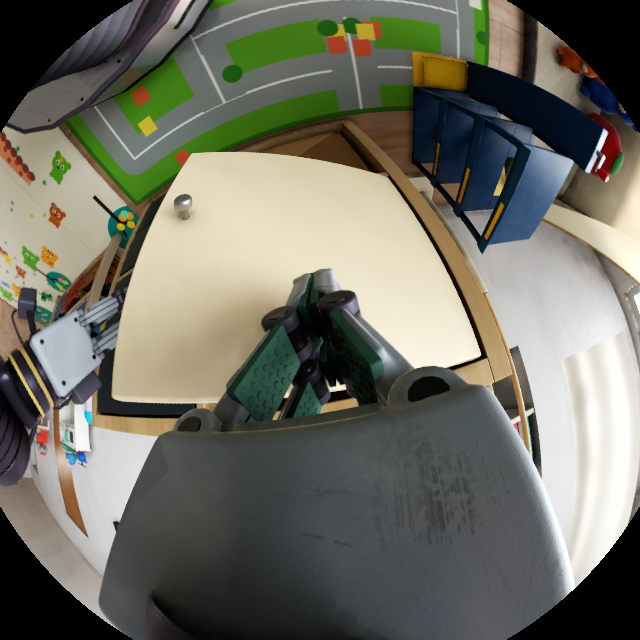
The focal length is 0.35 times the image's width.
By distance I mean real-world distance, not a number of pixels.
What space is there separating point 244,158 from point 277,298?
243mm

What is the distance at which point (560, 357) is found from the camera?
1.655 feet

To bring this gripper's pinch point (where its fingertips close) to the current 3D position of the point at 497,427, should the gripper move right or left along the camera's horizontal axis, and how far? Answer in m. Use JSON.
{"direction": "right", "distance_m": 0.024}

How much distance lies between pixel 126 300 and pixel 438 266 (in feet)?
1.060

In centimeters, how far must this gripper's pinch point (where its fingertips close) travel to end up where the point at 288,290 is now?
5.2

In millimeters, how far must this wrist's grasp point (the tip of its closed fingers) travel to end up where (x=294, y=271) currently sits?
67

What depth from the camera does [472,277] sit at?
23.7 cm

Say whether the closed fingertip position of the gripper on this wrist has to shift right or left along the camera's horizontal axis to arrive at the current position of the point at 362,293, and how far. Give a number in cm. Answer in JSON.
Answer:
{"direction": "right", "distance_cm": 3.3}

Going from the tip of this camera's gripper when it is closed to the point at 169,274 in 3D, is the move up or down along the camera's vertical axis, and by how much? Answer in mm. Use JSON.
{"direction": "up", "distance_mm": 35}

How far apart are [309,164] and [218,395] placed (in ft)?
1.064

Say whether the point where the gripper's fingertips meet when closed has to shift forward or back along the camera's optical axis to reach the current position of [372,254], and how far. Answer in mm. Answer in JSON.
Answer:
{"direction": "forward", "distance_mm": 86}

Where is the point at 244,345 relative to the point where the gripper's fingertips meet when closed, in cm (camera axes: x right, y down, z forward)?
(-5.2, 1.7, 1.0)

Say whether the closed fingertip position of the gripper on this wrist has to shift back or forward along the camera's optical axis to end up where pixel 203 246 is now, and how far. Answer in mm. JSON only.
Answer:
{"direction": "forward", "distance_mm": 35}

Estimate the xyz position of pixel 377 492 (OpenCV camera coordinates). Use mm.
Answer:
(8, 23, 23)

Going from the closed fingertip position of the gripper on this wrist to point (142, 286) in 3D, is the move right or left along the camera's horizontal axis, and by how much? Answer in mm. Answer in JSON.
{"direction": "left", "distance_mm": 140}

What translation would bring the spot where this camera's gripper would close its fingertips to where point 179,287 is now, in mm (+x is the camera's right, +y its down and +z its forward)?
(-108, -24, 13)

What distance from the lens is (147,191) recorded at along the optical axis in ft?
1.783

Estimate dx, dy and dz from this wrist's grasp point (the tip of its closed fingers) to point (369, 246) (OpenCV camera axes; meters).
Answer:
(0.049, -0.076, 0.091)

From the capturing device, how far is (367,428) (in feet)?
0.107

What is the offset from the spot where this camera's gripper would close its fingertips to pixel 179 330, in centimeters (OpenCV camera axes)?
(-9.7, 0.7, 0.1)
